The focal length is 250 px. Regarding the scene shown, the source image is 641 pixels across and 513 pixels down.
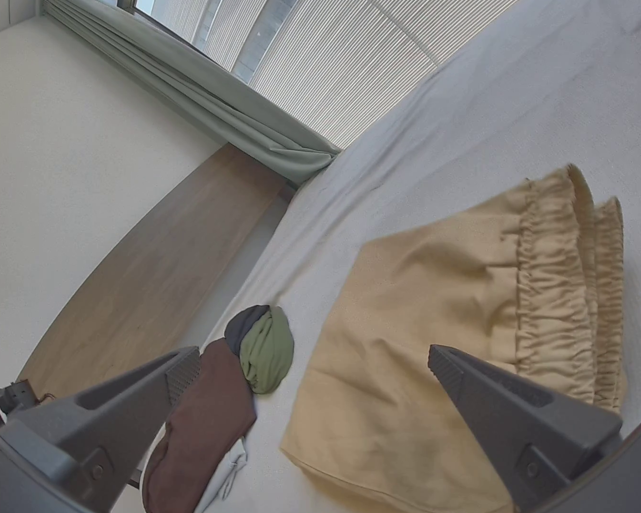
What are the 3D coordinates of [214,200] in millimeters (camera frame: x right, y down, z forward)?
(-481, -246, 1037)

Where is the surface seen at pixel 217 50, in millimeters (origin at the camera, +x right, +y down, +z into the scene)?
(-527, -1034, 932)

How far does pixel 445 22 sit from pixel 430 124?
2.254ft

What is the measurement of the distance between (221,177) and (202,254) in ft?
1.348

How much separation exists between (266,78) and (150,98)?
0.711 meters

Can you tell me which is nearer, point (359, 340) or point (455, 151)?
point (359, 340)

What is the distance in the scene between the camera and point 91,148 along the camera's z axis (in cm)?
79.2

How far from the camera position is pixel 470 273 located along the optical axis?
0.131m

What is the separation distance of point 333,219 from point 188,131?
1.099 metres

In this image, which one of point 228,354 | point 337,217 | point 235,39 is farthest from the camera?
point 235,39

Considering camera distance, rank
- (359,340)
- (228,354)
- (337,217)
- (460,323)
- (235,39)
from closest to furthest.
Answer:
(460,323)
(359,340)
(228,354)
(337,217)
(235,39)

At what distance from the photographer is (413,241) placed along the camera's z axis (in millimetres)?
216

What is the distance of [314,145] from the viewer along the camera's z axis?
3.590 ft

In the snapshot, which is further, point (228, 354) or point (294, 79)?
point (294, 79)

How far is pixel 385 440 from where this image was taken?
4.63 inches

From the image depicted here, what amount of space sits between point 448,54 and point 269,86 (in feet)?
2.682

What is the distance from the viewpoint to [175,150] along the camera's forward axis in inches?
41.06

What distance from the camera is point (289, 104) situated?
41.45 inches

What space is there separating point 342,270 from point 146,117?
1355 mm

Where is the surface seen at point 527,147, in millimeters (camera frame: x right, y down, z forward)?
(214, -104, 193)

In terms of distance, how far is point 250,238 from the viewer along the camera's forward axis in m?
1.091

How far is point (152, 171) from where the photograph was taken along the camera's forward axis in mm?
946

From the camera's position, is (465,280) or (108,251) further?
(108,251)
